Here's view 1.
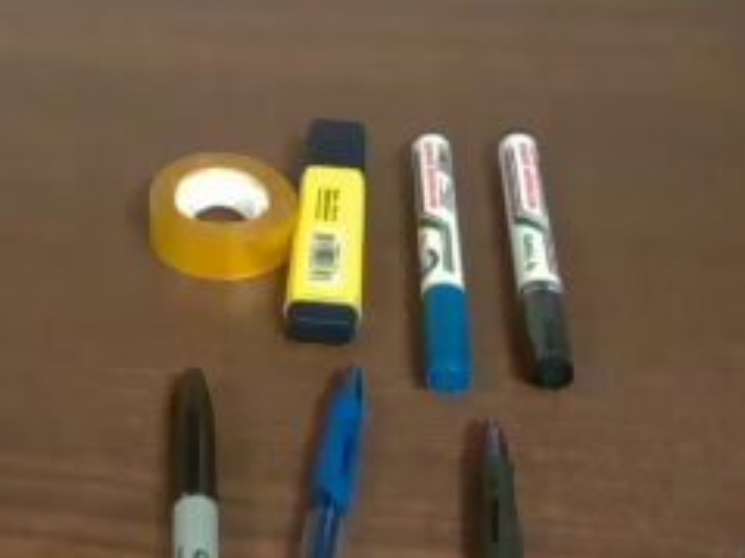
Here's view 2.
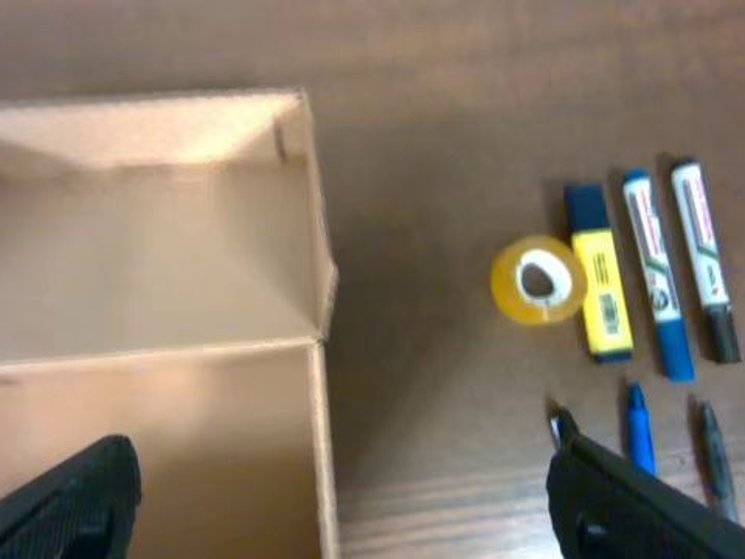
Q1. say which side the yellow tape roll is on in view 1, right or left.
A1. Left.

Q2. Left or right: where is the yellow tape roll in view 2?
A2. Right.

